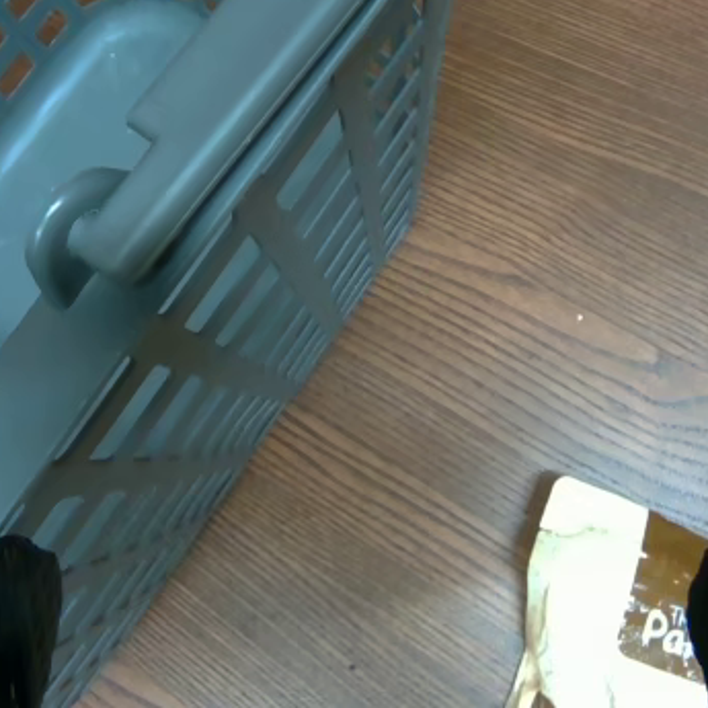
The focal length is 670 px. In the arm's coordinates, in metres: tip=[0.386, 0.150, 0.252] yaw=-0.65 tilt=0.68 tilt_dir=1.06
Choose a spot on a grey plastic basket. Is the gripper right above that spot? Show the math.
Grey plastic basket: pixel (202, 134)
Where the gripper would land: (418, 512)
Gap right in the image ~ -0.027 m
Gap up in the image ~ 0.069 m
Image right, in the arm's axes = (cos(yaw), sin(yaw)) = (cos(-0.65), sin(-0.65)) = (0.796, -0.605)
Image up, in the arm's axes = (-sin(yaw), cos(yaw)) = (0.605, 0.796)
Move = gap right * image right + gap up * image up = -0.027 * (0.796, -0.605) + 0.069 * (0.605, 0.796) = (0.020, 0.071) m
New position = tip + move = (0.386, 0.150) + (0.020, 0.071) = (0.406, 0.221) m
Length of the move = sqrt(0.020**2 + 0.071**2) = 0.074 m
Lined up (within 0.02 m)? 0.074 >= 0.02, so no
